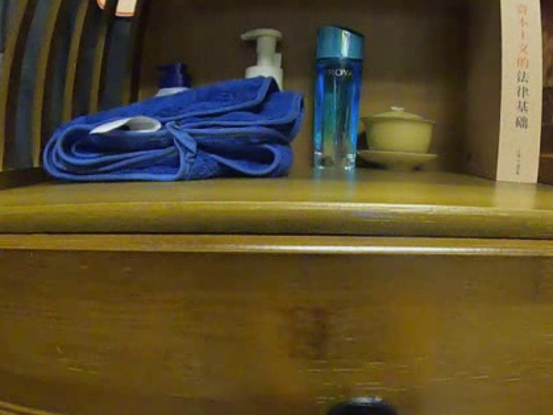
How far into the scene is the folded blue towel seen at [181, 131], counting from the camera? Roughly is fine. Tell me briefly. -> The camera is 28 centimeters from the folded blue towel seen at [181, 131].
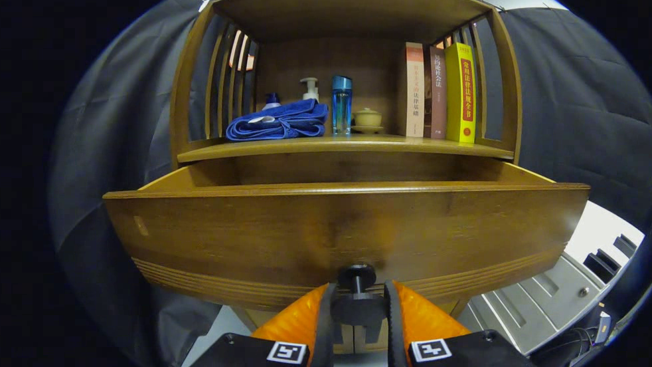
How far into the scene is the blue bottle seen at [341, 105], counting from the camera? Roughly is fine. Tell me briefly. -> The camera is 54 centimeters from the blue bottle seen at [341, 105].
